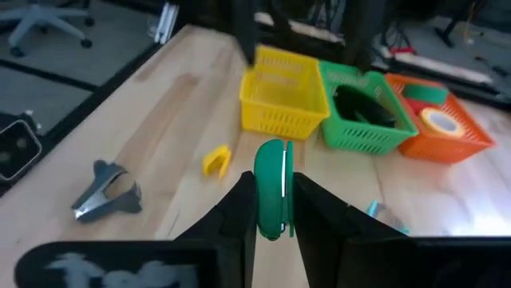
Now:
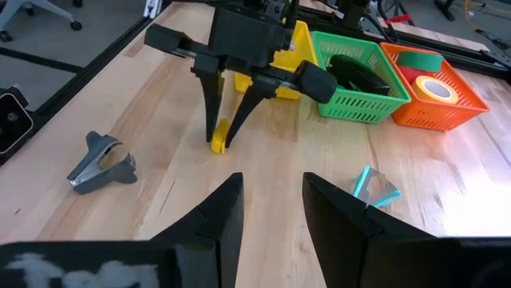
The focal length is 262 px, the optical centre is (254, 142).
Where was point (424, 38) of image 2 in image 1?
[427, 69]
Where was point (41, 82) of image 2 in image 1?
[49, 97]
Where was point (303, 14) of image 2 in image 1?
[309, 43]
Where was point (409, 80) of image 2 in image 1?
[414, 112]
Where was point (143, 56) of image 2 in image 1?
[153, 81]
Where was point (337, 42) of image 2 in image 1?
[343, 72]
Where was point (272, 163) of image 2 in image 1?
hidden
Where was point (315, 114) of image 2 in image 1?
[322, 145]
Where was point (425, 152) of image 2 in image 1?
[432, 186]
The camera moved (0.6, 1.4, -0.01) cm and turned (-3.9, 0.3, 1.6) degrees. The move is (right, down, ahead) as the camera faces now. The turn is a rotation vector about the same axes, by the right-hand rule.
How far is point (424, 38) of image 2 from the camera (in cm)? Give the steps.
Match in image 1: (427, 69)
Lens distortion: small
Corrected for the turn = (427, 69) rotated by (3.9, -0.3, -1.6) degrees = (426, 45)
Disparity in y = 45 - 38 = 7 px, too small to triangulate
Depth by eye ~ 57.4 cm
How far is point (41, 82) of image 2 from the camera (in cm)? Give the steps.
Match in image 1: (49, 97)
Lens distortion: small
Corrected for the turn = (49, 97) rotated by (3.9, -0.3, -1.6) degrees = (43, 84)
Disparity in x = 43 - 41 = 2 px, too small to triangulate
Depth by eye ~ 144.4 cm
